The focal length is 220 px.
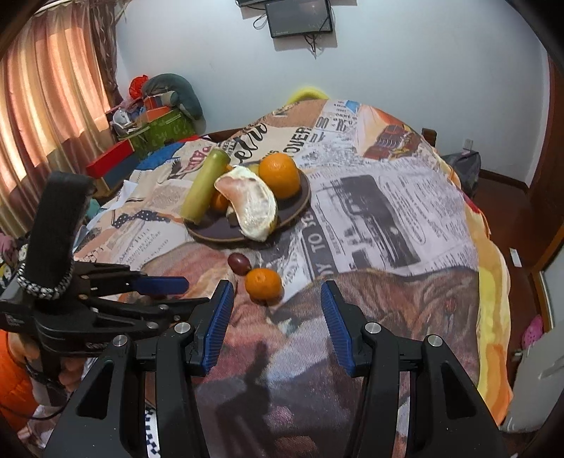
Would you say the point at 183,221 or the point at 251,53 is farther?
the point at 251,53

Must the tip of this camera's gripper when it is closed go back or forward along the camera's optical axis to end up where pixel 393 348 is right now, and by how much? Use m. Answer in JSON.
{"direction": "back", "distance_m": 0.068}

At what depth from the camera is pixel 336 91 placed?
3.896 ft

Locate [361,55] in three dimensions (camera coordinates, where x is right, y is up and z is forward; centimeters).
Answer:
(54.4, 112.1, 94.7)

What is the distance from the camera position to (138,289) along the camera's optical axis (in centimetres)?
16.6

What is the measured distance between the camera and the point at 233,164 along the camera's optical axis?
463 mm

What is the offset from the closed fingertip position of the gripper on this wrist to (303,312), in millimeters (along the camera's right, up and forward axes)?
(23, -32, 52)

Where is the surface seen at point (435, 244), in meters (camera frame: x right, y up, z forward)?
(0.203, -0.014, 0.223)

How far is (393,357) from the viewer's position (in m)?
0.058

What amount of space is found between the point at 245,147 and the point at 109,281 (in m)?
0.474

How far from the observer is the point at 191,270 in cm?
23.8

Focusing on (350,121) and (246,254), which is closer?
(246,254)

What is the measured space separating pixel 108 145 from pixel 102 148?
0.078 m

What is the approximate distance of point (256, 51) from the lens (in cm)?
109.8

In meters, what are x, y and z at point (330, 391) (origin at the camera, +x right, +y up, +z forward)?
(0.041, -0.117, 0.128)

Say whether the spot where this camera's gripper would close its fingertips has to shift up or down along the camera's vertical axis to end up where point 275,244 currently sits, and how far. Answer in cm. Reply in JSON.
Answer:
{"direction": "up", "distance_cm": 2.5}

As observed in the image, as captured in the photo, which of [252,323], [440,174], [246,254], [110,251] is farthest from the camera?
[440,174]

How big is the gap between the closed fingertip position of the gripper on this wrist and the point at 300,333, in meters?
0.063

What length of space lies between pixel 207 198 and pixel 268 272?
147 millimetres

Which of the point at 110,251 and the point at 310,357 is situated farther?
the point at 110,251

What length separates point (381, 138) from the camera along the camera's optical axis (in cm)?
45.5

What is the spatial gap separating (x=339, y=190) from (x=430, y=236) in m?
0.146

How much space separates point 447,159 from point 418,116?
0.364m

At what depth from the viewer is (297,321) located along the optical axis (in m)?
0.175

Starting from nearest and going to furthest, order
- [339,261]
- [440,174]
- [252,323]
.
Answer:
[252,323], [339,261], [440,174]

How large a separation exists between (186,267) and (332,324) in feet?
0.655

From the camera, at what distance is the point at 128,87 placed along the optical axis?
55.62 inches
